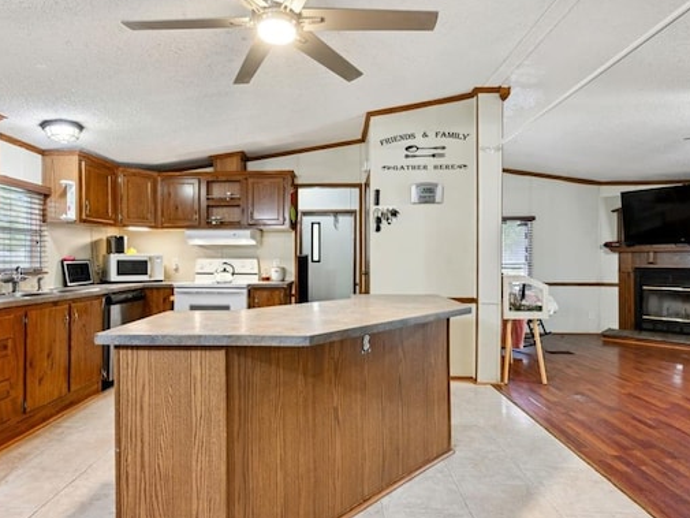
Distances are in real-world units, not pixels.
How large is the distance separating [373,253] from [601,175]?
472 cm

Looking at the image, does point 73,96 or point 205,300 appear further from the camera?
point 205,300

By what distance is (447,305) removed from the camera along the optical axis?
97.7 inches

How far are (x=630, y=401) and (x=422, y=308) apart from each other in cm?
261

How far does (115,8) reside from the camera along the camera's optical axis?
2.15m

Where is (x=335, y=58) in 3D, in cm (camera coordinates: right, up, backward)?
(-6, 108, -237)

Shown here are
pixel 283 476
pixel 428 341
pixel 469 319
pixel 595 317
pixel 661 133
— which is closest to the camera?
pixel 283 476

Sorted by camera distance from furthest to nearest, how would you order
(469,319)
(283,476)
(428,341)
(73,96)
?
1. (469,319)
2. (73,96)
3. (428,341)
4. (283,476)

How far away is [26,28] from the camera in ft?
7.11

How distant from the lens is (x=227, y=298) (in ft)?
15.7

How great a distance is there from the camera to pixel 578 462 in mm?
2591

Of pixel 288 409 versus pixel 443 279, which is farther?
pixel 443 279

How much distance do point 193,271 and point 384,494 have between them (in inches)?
159

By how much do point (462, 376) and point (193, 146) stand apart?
3679 millimetres

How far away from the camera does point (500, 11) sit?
9.09ft

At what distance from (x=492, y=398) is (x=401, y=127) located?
2.64 m

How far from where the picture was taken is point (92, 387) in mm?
3602

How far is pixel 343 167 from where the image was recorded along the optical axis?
5576mm

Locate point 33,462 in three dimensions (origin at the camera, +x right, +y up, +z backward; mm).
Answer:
(-1812, -1183, -2379)

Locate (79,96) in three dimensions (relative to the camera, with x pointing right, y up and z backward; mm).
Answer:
(-1904, 1164, -3026)

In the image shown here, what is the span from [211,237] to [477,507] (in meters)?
4.01

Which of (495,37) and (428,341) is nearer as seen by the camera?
(428,341)

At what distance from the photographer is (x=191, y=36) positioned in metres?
2.47
